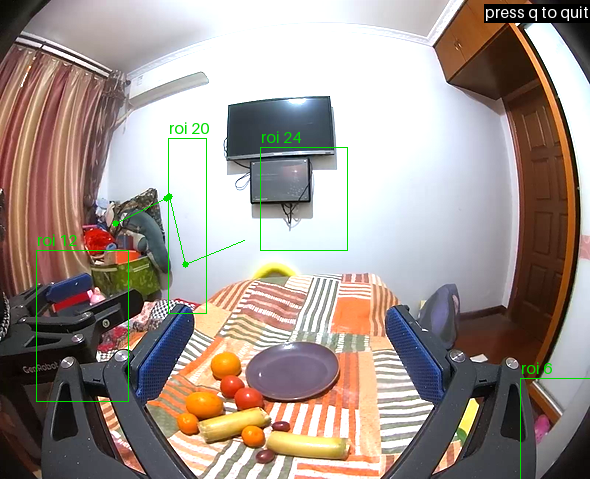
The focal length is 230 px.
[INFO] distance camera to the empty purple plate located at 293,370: 0.43 metres
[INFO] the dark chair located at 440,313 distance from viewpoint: 1.20 metres
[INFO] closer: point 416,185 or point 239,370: point 239,370
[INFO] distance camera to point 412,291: 1.47 metres
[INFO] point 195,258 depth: 1.63 metres
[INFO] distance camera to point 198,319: 0.61 metres
